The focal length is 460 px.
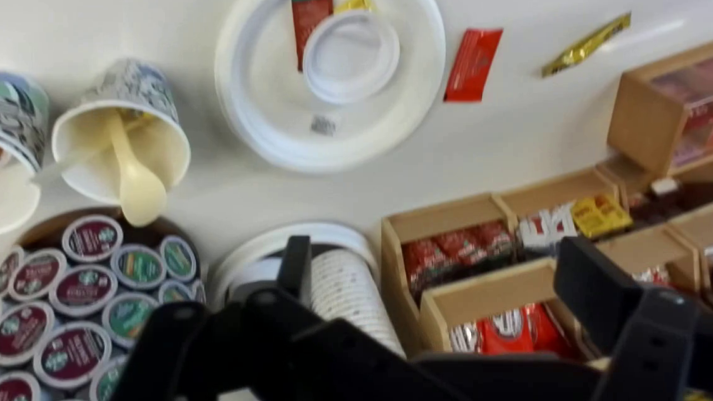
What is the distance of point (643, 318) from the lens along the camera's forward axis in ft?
0.337

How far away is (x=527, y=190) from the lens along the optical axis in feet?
2.059

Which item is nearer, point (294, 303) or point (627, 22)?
point (294, 303)

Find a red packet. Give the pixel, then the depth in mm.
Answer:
(310, 25), 402 mm

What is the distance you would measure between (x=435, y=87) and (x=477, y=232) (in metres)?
0.208

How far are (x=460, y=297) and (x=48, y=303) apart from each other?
38.4 cm

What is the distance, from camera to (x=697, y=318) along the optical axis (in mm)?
111

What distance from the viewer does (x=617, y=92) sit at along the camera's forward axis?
57.9cm

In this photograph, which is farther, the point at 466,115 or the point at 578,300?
the point at 466,115

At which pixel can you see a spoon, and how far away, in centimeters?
[142, 190], 33.2 centimeters

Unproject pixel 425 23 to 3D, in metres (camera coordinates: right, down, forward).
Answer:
(0.064, -0.165, 0.427)

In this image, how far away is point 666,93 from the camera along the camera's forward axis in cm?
51.8

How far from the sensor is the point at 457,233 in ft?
1.921

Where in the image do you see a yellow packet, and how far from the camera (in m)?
[357,2], 0.400 m

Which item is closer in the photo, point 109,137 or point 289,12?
point 109,137

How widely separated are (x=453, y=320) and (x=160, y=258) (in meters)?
0.298

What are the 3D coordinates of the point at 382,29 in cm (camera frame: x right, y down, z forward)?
(2.3, -15.8, 42.2)

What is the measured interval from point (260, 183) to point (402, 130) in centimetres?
16.4

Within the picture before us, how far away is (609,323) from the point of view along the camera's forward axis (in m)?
0.131

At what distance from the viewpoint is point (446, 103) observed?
50.9 cm
